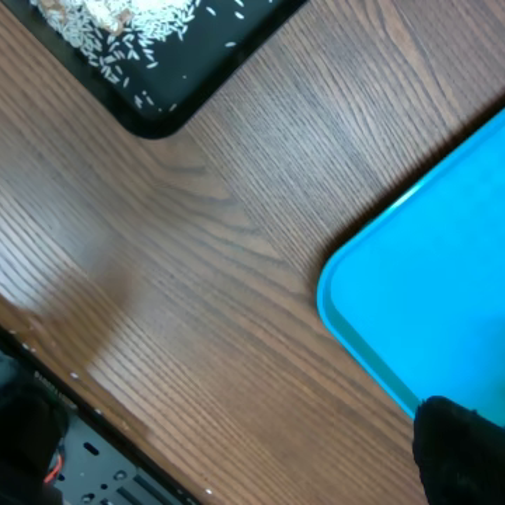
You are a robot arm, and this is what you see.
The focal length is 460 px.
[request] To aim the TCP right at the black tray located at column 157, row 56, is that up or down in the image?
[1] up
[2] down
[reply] [1]
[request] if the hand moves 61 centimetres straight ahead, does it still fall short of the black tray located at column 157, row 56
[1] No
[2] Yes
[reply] [1]
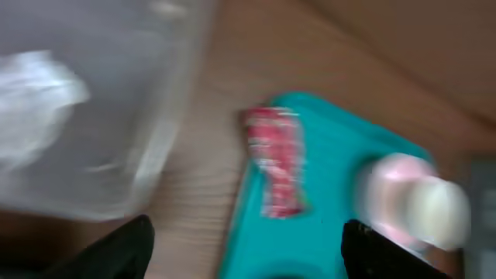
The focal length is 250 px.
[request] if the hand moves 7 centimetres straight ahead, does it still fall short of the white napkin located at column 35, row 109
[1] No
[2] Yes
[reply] [2]
